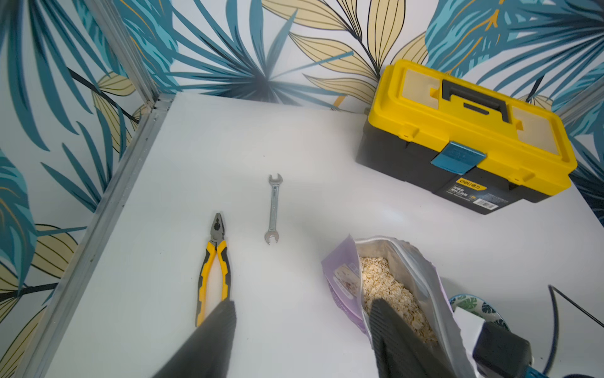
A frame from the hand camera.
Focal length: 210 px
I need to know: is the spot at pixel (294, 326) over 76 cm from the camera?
No.

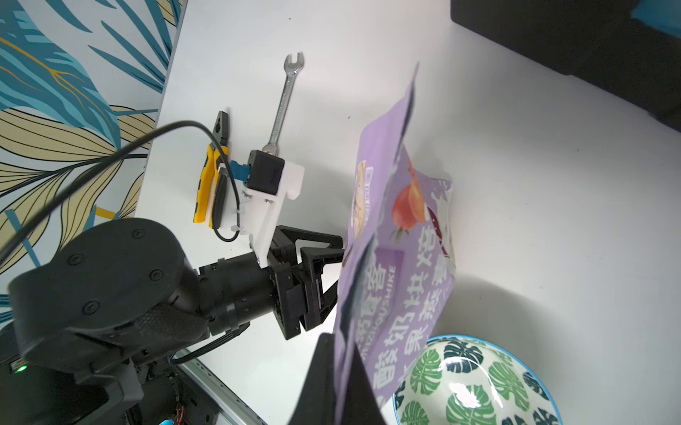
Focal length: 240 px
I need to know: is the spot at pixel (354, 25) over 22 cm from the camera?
Yes.

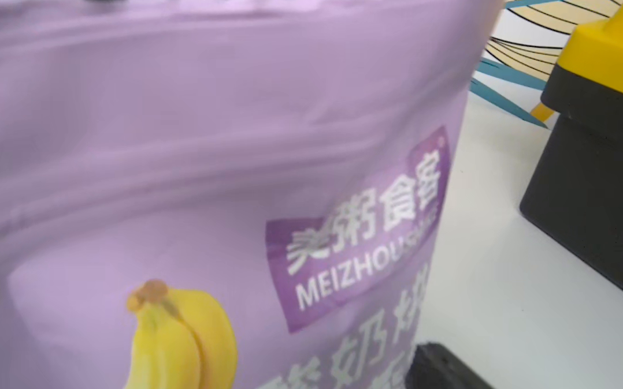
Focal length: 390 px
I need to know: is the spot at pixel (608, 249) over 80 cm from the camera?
No.

